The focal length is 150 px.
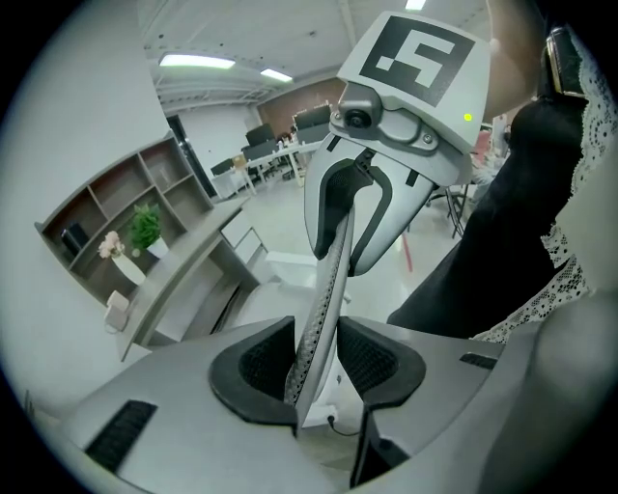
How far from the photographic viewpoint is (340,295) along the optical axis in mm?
101

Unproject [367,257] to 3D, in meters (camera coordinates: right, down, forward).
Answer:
(0.044, 0.008, 0.111)

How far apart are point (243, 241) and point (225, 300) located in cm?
41.8

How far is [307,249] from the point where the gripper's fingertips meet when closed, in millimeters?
1333

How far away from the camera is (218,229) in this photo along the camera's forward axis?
2.205 feet

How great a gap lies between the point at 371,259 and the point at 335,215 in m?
0.06

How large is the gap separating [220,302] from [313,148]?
247.3 centimetres

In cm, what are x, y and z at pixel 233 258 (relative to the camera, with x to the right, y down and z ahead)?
(-47.8, 6.6, 81.9)

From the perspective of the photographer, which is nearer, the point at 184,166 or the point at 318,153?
the point at 318,153

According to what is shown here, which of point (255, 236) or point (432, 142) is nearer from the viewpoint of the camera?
point (432, 142)

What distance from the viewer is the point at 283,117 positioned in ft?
13.02

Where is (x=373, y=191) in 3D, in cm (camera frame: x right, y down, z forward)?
(88.1, -80.8, 194.5)

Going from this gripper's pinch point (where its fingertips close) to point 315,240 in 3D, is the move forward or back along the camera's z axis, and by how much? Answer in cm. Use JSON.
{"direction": "forward", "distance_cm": 2.5}

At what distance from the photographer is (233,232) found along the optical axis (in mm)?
756

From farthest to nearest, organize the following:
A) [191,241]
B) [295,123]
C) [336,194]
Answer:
[295,123], [191,241], [336,194]

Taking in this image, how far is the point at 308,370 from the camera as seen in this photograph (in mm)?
75

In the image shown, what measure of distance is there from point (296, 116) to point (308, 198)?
2818 millimetres

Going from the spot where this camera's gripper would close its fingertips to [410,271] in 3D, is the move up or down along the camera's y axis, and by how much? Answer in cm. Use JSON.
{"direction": "down", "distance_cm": 12.5}

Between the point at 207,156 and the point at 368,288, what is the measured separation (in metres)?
4.63

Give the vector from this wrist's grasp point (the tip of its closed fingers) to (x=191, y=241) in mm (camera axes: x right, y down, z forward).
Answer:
(-610, -81, 498)

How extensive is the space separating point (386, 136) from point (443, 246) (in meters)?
1.40

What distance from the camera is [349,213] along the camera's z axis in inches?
5.89

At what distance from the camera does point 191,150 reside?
258.4 centimetres

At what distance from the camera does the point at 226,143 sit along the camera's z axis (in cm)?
341.8

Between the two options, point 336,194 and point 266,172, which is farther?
point 266,172

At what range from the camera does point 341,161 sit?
10.8 centimetres

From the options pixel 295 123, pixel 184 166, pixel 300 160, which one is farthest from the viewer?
pixel 300 160
